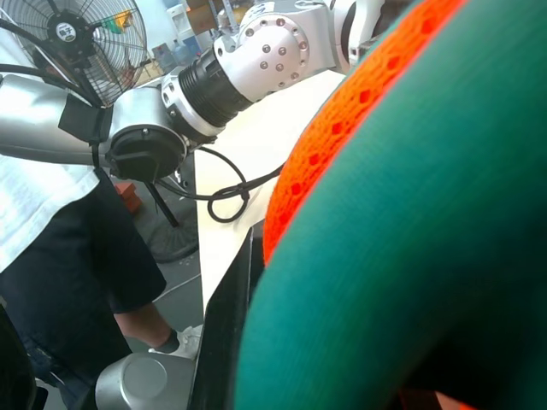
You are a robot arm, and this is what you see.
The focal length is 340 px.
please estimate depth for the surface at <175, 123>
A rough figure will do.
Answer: 0.27 meters
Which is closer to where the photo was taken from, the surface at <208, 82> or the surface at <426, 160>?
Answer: the surface at <426, 160>
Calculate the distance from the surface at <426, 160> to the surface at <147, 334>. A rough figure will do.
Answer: 0.98 meters
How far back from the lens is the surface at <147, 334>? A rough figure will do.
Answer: 0.90 meters
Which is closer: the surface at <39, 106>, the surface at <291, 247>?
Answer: the surface at <291, 247>
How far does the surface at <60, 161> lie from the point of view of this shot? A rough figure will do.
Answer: 0.28 meters
